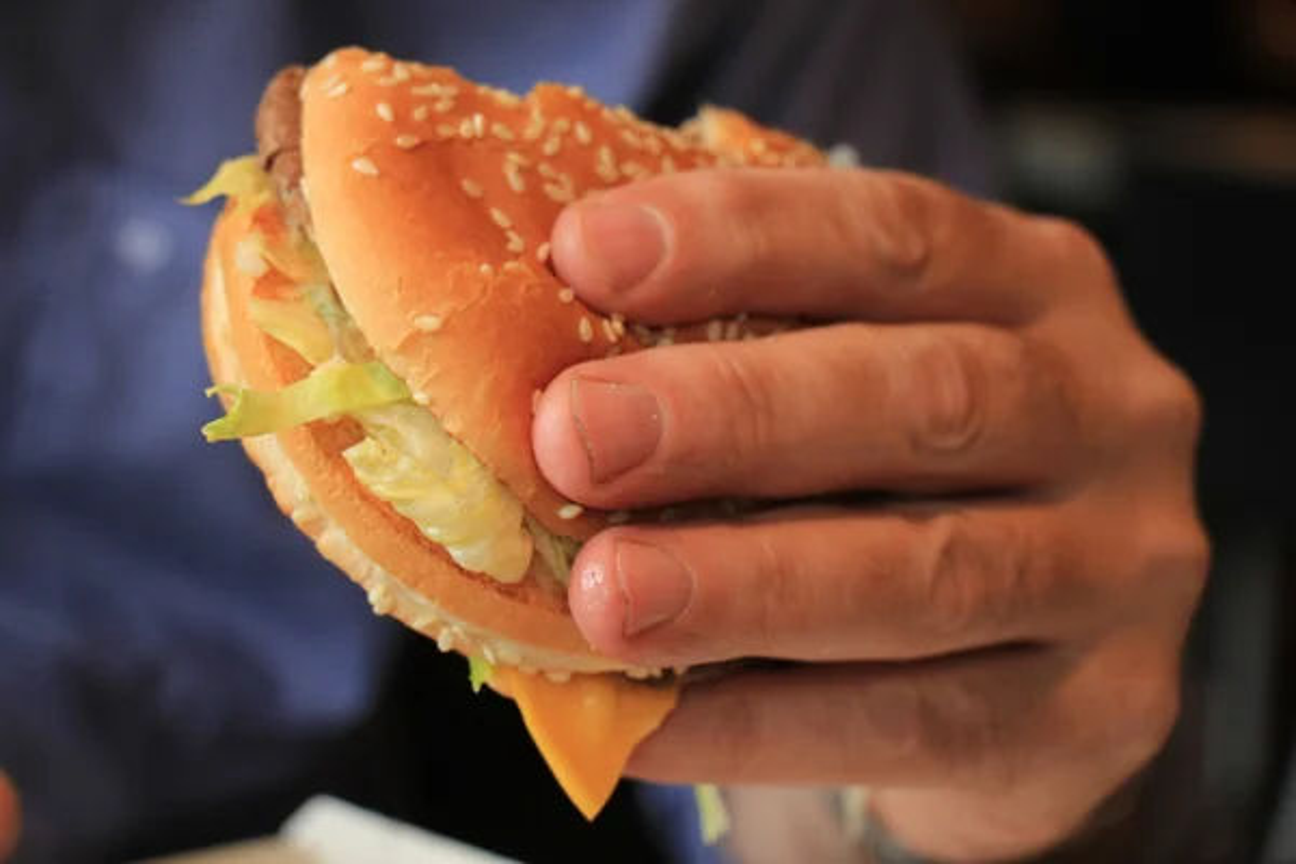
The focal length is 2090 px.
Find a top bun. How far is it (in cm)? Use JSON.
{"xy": [482, 236], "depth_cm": 26.0}
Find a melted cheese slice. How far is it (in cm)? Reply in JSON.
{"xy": [586, 726], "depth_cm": 26.9}
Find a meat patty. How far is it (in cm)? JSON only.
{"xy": [284, 143], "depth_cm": 26.9}
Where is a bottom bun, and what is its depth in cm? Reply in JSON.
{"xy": [368, 519], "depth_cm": 25.7}
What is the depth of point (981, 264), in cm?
29.7
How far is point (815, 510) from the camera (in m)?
0.27
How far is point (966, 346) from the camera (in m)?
0.28
